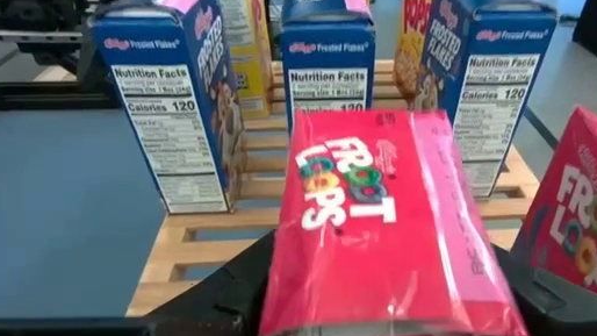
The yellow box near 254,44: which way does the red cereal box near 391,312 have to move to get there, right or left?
left
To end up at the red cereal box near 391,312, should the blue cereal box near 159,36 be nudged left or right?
right
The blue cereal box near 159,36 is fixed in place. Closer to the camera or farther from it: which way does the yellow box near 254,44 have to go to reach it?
closer
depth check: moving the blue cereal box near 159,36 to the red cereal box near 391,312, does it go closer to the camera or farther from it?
closer
